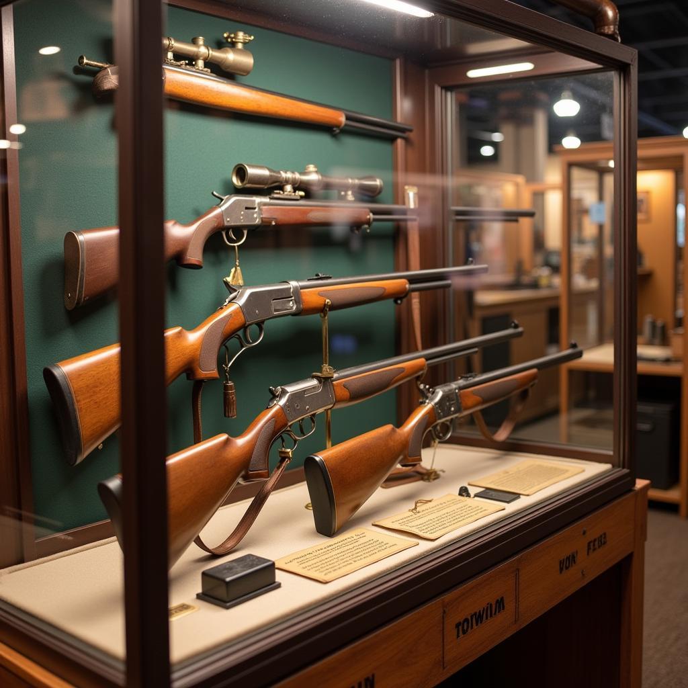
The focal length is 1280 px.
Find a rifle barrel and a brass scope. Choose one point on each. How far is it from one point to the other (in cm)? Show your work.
Rifle barrel: at (398, 275), depth ≈ 268.1 cm
Brass scope: at (304, 180), depth ≈ 253.1 cm
Gap across the image ≈ 26.4 cm
Depth gap = 268.1 - 253.1 = 15.0 cm
Total distance = √(gap across the image² + depth gap²) = √(26.4² + 15.0²) = 30.4 cm
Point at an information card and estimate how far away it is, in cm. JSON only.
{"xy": [343, 555], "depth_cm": 218.1}
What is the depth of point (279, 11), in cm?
238.7
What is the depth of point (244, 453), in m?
2.14
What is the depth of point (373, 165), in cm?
276.7
